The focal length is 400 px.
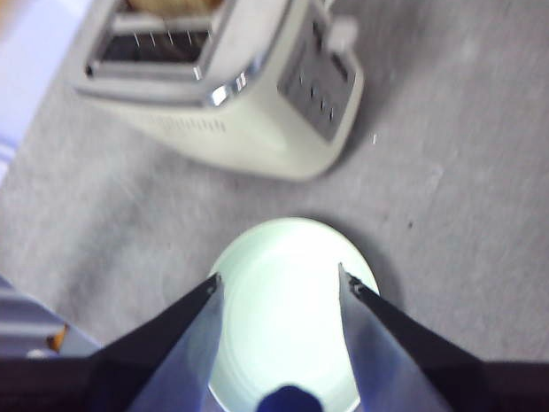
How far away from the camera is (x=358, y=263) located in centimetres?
37.1

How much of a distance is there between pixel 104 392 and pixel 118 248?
54.6 cm

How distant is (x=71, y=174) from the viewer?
68.1 cm

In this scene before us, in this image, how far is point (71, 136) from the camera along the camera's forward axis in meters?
0.719

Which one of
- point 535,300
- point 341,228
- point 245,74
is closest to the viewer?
point 245,74

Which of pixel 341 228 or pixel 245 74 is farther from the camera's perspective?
pixel 341 228

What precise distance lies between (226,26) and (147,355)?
0.284 meters

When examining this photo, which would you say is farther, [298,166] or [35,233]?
[35,233]

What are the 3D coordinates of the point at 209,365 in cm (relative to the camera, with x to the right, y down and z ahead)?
(-1.8, 4.5, 11.3)

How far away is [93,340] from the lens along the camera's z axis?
1.759 ft

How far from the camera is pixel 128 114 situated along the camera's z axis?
1.306 ft

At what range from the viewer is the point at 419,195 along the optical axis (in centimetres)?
37.6

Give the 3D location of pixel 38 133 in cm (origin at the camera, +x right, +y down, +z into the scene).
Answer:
(-45.2, -13.9, 78.0)

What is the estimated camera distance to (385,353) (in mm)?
92

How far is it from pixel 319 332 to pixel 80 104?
0.615 meters

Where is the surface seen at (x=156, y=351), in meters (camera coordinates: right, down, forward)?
(-0.024, 0.030, 0.082)

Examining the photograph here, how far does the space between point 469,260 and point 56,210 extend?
24.52 inches

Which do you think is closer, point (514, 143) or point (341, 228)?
point (514, 143)

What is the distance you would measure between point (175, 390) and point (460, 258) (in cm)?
31.3

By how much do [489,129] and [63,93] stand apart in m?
0.747

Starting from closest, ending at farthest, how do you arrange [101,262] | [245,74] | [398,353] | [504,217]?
[398,353] < [245,74] < [504,217] < [101,262]

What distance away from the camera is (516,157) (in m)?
0.343

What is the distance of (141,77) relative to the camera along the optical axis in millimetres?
346
